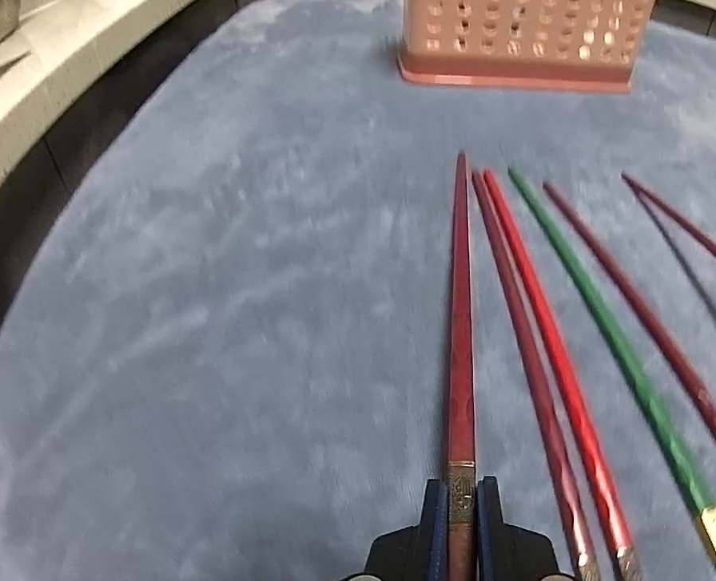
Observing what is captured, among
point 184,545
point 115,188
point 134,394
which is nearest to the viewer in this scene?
point 184,545

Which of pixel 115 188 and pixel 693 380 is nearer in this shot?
pixel 693 380

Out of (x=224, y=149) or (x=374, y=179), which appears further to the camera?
(x=224, y=149)

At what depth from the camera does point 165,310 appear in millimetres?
219

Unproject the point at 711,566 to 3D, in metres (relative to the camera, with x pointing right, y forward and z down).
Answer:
(0.122, 0.119, 0.096)

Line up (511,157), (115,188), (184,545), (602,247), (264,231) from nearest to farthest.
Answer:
(184,545) → (602,247) → (264,231) → (511,157) → (115,188)

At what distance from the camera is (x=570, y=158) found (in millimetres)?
271

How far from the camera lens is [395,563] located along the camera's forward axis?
0.081 metres

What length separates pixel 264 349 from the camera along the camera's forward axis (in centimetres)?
19.9

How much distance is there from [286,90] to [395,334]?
9.28 inches

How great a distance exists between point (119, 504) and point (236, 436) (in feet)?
0.187

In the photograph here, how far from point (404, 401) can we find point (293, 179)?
5.86 inches

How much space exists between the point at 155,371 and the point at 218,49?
0.355 m

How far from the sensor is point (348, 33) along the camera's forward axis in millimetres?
417

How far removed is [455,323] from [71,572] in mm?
187

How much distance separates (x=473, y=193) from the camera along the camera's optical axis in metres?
0.252

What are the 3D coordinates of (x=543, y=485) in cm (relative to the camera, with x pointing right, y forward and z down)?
(6.3, 15.2, 6.7)

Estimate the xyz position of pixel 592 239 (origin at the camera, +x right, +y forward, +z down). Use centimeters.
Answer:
(11.4, 22.3, -2.8)

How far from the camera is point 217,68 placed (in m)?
0.393

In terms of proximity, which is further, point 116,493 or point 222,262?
point 222,262

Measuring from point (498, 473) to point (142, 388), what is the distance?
5.83 inches

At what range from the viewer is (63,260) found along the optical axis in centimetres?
25.6

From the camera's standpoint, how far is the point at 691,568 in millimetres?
121
